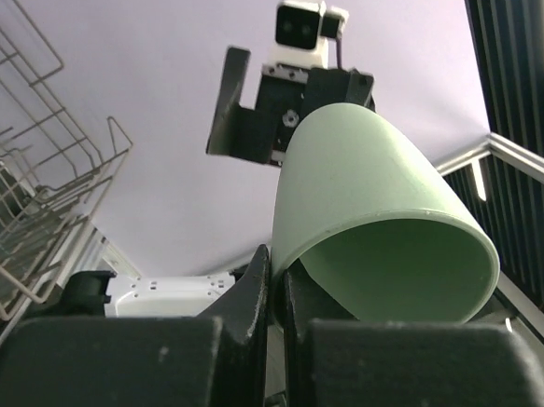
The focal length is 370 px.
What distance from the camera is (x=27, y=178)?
69.8cm

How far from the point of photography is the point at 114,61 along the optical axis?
0.661 metres

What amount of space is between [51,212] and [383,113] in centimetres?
67.4

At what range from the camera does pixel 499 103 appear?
2.909m

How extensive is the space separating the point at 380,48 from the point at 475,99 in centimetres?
26.4

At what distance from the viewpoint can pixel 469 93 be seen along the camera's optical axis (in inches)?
31.18

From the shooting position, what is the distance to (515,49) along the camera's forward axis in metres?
2.452

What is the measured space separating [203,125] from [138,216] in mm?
268

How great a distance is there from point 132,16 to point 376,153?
0.647 m

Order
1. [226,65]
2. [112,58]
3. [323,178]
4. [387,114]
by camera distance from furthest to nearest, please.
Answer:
[387,114], [112,58], [226,65], [323,178]

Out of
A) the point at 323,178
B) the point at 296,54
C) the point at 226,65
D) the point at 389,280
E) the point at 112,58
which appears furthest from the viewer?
the point at 112,58

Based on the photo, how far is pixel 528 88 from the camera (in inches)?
98.61

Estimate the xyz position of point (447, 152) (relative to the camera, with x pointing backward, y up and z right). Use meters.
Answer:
(-0.857, 0.122, 0.418)

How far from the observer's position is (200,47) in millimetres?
668

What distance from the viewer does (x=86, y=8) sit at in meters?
0.618

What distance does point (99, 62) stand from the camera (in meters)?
0.659

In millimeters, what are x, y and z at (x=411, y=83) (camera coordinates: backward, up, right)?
(-761, 254, 293)

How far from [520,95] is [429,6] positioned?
249.0cm

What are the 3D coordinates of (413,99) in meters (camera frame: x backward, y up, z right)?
(-0.779, 0.226, 0.306)

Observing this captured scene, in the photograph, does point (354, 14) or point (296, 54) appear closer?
point (296, 54)

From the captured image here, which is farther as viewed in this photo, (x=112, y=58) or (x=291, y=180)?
(x=112, y=58)

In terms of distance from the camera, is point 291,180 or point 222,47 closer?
point 291,180

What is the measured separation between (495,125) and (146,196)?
325.1 centimetres
